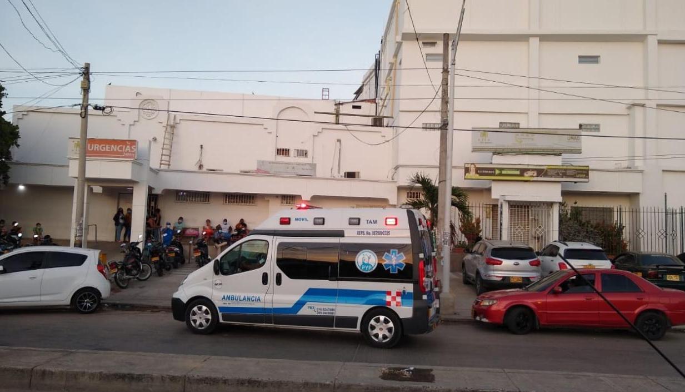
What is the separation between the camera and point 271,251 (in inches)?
356

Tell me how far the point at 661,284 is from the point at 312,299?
10.8 metres

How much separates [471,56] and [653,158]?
1027 cm

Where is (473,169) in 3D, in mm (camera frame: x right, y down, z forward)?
(5659, -1151, 21547)

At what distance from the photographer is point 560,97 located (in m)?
25.9

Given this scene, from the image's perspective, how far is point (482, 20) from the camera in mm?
26219

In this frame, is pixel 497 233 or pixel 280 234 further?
pixel 497 233

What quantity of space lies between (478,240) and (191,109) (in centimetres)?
1855

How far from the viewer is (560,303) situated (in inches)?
398

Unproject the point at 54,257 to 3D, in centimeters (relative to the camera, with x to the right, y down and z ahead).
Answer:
(-659, 140, 1143)

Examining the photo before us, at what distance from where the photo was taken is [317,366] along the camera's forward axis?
6848 millimetres

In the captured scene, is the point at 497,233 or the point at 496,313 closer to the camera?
the point at 496,313

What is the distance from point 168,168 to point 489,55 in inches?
696

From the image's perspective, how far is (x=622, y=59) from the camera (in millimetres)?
26047

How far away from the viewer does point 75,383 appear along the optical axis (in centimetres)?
632

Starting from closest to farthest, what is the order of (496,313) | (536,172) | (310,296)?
(310,296) → (496,313) → (536,172)

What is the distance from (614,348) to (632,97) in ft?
66.9

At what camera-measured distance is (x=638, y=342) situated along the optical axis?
391 inches

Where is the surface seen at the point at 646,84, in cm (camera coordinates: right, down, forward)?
(1551, -567, 2548)

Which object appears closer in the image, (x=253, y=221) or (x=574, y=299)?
(x=574, y=299)

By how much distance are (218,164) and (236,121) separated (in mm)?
2474

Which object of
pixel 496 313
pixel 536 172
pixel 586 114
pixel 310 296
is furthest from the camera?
pixel 586 114

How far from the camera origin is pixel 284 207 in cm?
2445
